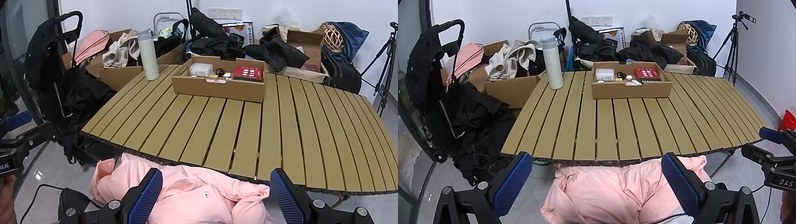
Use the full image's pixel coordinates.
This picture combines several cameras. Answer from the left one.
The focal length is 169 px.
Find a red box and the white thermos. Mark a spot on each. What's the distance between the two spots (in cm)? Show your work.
Red box: at (249, 74), depth ≈ 61.6 cm
White thermos: at (148, 55), depth ≈ 60.5 cm
Difference in the image plane ≈ 41.1 cm
Depth difference = 61.6 - 60.5 = 1.1 cm
Total distance = sqrt(difference in the image plane^2 + depth difference^2) = sqrt(41.1^2 + 1.1^2) = 41.1 cm
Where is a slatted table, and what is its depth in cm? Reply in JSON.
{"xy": [288, 130], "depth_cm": 44.6}
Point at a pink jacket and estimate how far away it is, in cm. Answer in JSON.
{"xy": [191, 196], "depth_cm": 27.5}
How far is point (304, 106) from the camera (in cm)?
53.2
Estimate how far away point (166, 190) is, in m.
0.28
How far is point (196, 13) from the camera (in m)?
0.89
